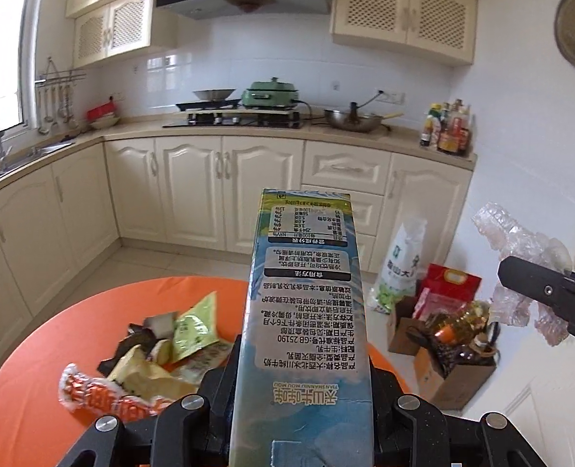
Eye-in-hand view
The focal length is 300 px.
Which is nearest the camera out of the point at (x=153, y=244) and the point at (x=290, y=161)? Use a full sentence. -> Depth-wise, of the point at (x=153, y=244) and the point at (x=290, y=161), the nearer is the point at (x=290, y=161).
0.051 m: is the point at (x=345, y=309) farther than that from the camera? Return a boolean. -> true
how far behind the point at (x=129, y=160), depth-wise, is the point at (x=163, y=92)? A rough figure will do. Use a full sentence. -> The camera's distance to the point at (x=163, y=92) is greater than its distance to the point at (x=129, y=160) by 0.3 m.
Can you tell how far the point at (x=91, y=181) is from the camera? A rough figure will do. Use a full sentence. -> Relative to the camera, the point at (x=91, y=181) sits at a depth of 1.6 m.
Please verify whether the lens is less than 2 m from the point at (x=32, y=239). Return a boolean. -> true
